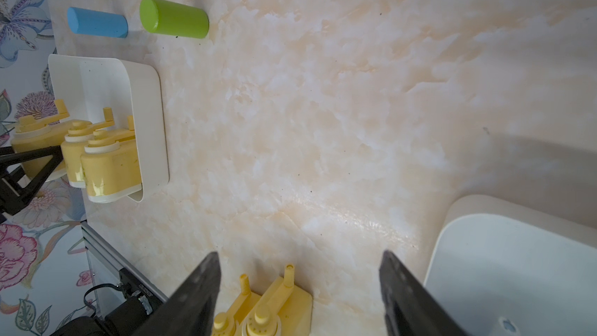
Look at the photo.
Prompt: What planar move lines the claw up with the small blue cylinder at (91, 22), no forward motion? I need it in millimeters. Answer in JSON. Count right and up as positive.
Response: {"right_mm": -272, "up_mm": 74}

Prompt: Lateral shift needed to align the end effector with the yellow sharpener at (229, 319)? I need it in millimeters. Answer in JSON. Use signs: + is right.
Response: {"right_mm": -77}

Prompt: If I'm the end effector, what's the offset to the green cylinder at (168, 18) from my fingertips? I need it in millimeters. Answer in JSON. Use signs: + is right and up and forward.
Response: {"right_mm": -125, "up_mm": 81, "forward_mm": 179}

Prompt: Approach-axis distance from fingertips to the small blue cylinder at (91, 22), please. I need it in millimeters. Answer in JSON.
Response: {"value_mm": 266}

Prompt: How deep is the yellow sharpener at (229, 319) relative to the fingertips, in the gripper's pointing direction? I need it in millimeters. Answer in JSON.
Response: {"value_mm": 80}

